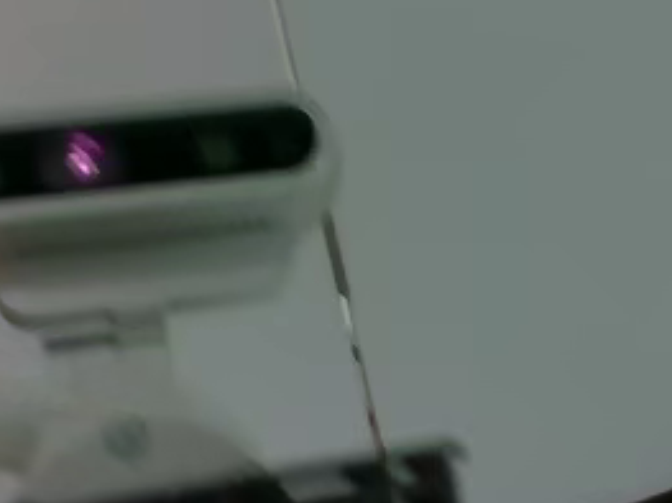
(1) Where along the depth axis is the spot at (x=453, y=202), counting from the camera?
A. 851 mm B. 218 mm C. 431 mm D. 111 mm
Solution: A
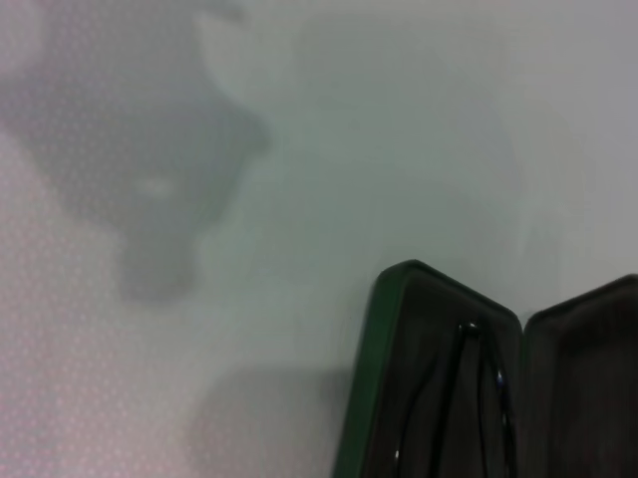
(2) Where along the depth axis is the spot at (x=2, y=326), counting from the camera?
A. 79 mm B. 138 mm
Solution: B
